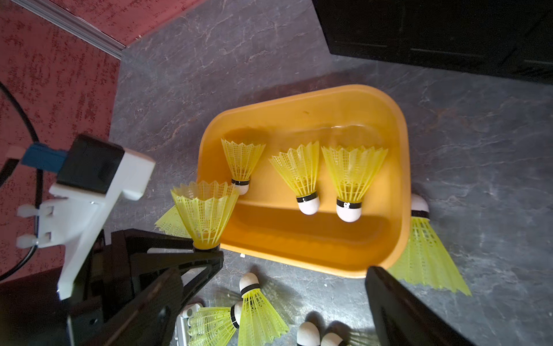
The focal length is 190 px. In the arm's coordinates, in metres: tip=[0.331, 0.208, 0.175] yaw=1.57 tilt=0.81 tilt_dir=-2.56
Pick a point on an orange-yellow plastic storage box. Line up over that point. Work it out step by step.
Orange-yellow plastic storage box: at (346, 116)
Going straight down, the gripper lands at: (340, 238)
Gap right in the image: about 0.018 m
Gap up in the image: about 0.133 m
Image right, in the arm's axes = (cos(yaw), sin(yaw)) = (cos(1.57), sin(1.57)) = (0.001, 1.000)
Image up, in the arm's axes = (-sin(yaw), cos(yaw)) = (-1.000, 0.001)
Move = gap right * image right + gap up * image up = 0.018 * (0.001, 1.000) + 0.133 * (-1.000, 0.001) = (-0.133, 0.018) m
Target = tip + move = (0.331, 0.208) + (-0.133, 0.018) = (0.198, 0.226) m
Length of the move = sqrt((-0.133)^2 + 0.018^2) = 0.134 m
Lined up before moving (within 0.02 m)? 0.134 >= 0.02, so no
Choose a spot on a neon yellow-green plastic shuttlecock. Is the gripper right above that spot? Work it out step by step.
Neon yellow-green plastic shuttlecock: at (204, 202)
Going straight down, the gripper lands at: (340, 238)
Gap right in the image: about -0.092 m
Gap up in the image: about 0.037 m
Image right, in the arm's axes = (cos(yaw), sin(yaw)) = (cos(1.57), sin(1.57)) = (0.001, 1.000)
Image up, in the arm's axes = (-sin(yaw), cos(yaw)) = (-1.000, 0.001)
Move = gap right * image right + gap up * image up = -0.092 * (0.001, 1.000) + 0.037 * (-1.000, 0.001) = (-0.037, -0.092) m
Target = tip + move = (0.331, 0.208) + (-0.037, -0.092) = (0.294, 0.116) m
Length of the move = sqrt((-0.037)^2 + (-0.092)^2) = 0.099 m
Lined up (within 0.02 m)? 0.099 >= 0.02, so no
